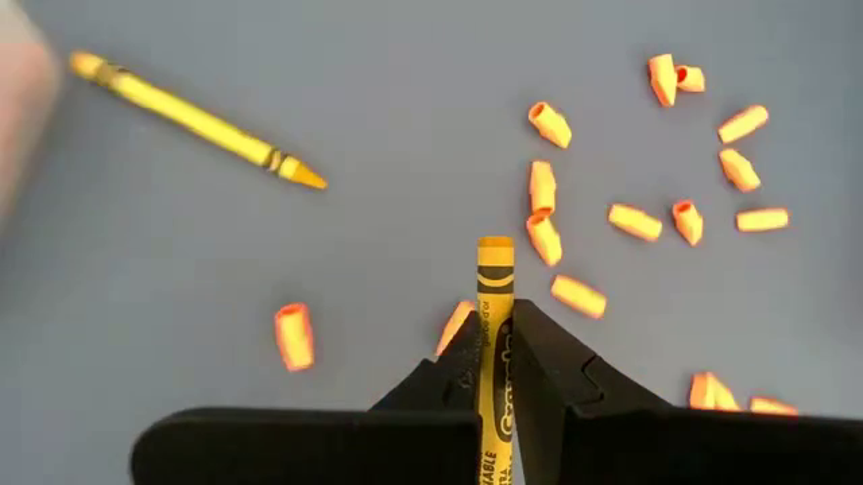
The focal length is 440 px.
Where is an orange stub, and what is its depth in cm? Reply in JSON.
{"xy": [549, 121], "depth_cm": 19.7}
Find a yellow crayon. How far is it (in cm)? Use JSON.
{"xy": [91, 66], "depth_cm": 14.7}
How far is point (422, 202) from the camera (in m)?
0.187
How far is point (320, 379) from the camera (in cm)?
17.4
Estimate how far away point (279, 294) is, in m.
0.170
